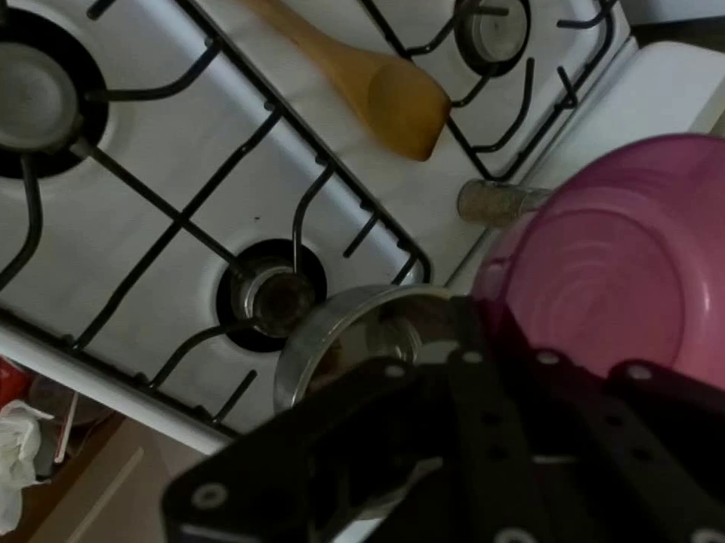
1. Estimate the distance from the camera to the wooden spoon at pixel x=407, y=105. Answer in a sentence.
In camera coordinates, the wooden spoon at pixel x=407, y=105 has a depth of 45.3 cm.
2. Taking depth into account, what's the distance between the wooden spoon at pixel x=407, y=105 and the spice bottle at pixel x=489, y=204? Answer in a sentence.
Between the wooden spoon at pixel x=407, y=105 and the spice bottle at pixel x=489, y=204, the distance is 11.8 cm.
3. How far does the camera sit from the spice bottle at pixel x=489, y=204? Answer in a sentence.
The z-distance from the camera to the spice bottle at pixel x=489, y=204 is 49.9 cm.
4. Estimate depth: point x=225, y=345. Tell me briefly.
In camera coordinates, point x=225, y=345 has a depth of 45.9 cm.
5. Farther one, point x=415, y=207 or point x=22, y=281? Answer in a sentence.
Between point x=415, y=207 and point x=22, y=281, the one lying at greater depth is point x=415, y=207.
